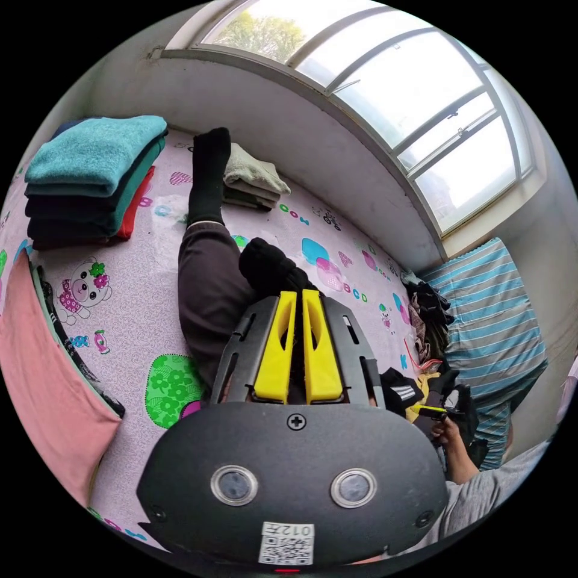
Let me know the depth of the spot at 147,275.
Answer:
It's roughly 0.32 m from the lens.
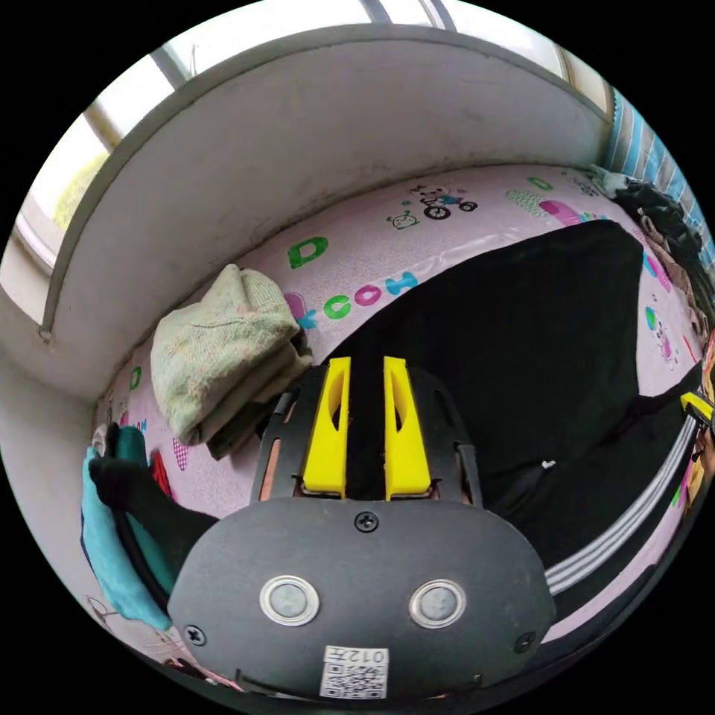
Let me know the depth of the spot at 410,471.
Answer:
It's roughly 0.07 m from the lens.
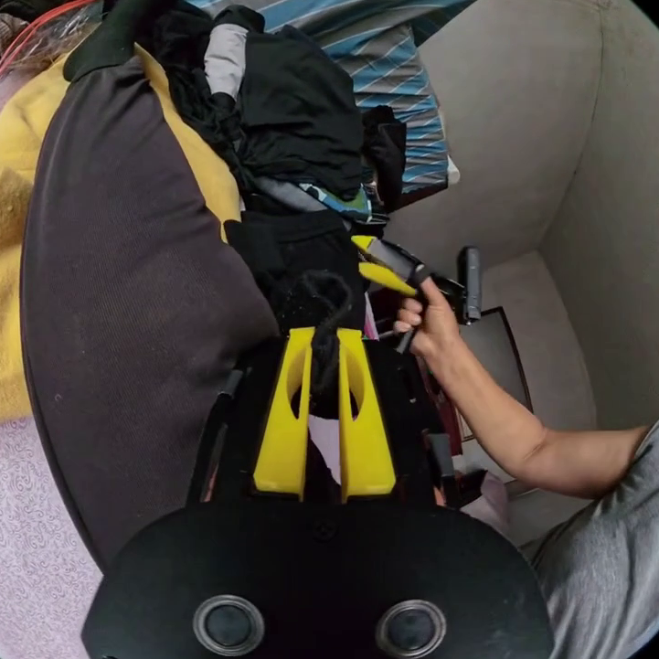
Let me know the depth of the spot at 277,140.
Answer:
It's roughly 0.45 m from the lens.
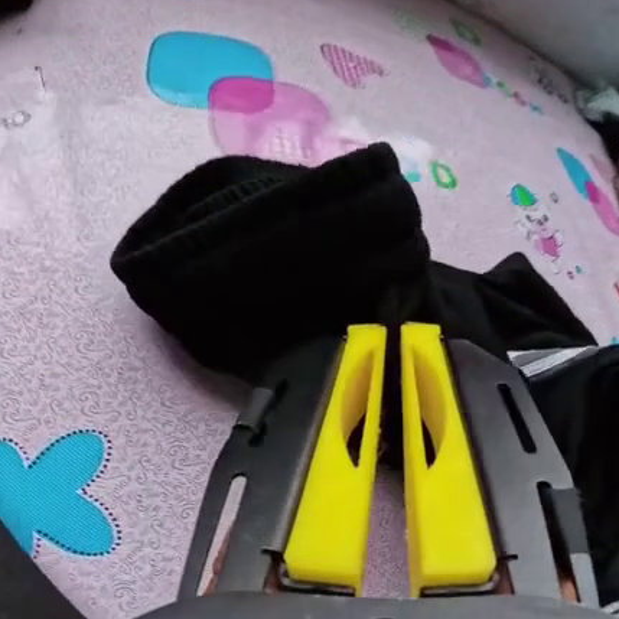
Let me know the depth of the spot at 201,80.
Answer:
It's roughly 0.46 m from the lens.
